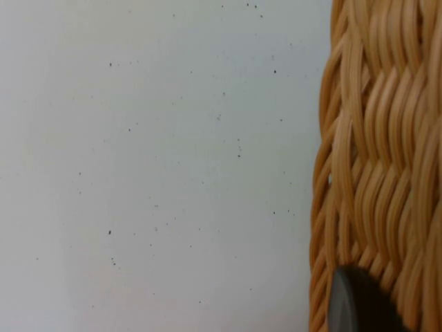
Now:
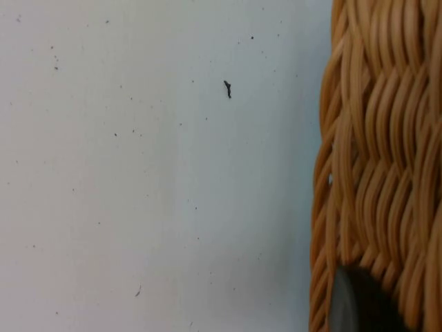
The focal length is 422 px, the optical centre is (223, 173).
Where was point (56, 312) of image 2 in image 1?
out of view
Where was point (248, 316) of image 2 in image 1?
out of view
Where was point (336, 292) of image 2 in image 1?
on the gripper
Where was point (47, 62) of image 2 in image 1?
[236, 151]
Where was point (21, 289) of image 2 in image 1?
out of view
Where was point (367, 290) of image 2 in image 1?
on the gripper
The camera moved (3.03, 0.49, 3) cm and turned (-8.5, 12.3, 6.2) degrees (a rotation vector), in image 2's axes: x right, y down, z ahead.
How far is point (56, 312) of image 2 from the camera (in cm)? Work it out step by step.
Match in image 1: out of view, so can't triangulate
Estimated depth ≈ 19.6 cm
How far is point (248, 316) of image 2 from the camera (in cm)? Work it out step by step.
Match in image 1: out of view, so can't triangulate
Estimated depth ≈ 27.8 cm
